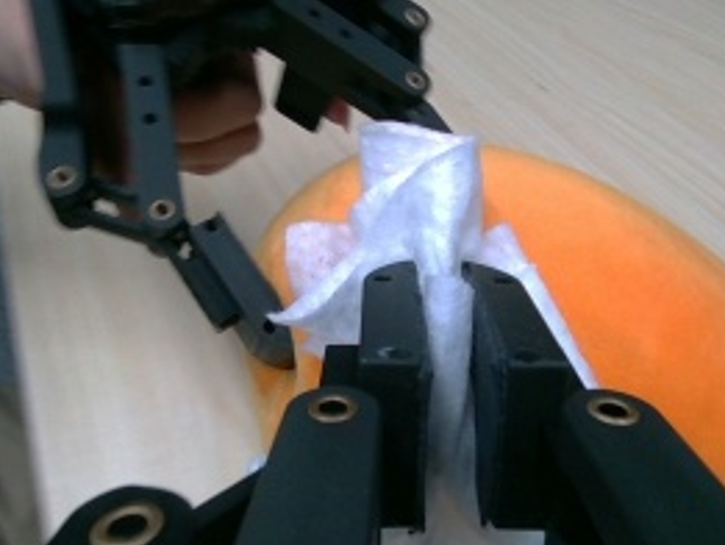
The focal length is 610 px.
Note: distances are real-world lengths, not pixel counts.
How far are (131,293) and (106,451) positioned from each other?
81 millimetres

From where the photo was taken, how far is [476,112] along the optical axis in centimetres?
38.9

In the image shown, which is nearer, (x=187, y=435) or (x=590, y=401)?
(x=590, y=401)

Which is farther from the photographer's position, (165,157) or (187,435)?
(187,435)

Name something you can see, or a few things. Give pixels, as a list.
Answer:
- toy (651, 321)
- crumpled white tissue (420, 190)

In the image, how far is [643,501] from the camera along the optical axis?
0.171 feet

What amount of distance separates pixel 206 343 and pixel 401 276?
0.633 feet

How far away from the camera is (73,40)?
158 mm

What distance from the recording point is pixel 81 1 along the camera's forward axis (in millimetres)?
158

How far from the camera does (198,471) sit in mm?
228

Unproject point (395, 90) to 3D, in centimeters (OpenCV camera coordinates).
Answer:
(0.9, -5.1, 16.7)

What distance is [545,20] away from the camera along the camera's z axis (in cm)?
47.9

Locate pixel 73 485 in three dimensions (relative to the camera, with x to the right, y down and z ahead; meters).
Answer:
(-0.106, 0.078, 0.224)

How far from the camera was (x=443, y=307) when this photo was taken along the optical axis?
0.298ft

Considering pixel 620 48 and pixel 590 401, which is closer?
pixel 590 401

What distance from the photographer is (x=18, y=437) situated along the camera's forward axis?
34.5 centimetres

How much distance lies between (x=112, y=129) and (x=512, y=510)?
0.475 ft
